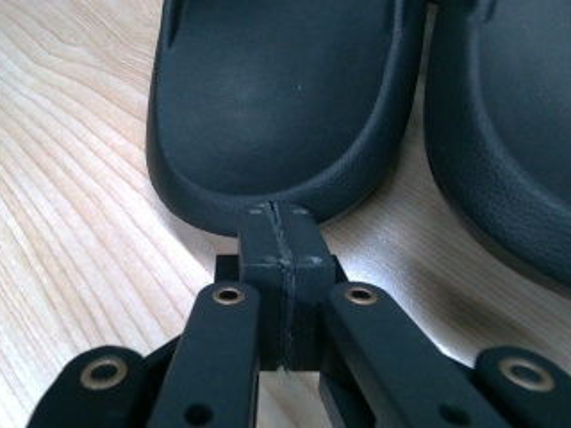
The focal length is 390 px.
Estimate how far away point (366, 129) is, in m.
0.094
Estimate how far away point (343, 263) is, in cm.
12.0
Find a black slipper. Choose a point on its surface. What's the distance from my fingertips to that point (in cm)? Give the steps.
Where the fingertips would meet: at (270, 236), depth ≈ 11.2 cm
Black slipper: at (284, 79), depth ≈ 11.9 cm
Forward = object depth − fingertip depth = 11.9 − 11.2 = 0.7 cm
Right of the fingertips ≈ 0.5 cm
Down from the fingertips ≈ -4.8 cm
Straight-line distance = √(forward² + right² + down²) = √(0.7² + 0.5² + (-4.8)²) = 4.9 cm
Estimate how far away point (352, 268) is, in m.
0.119
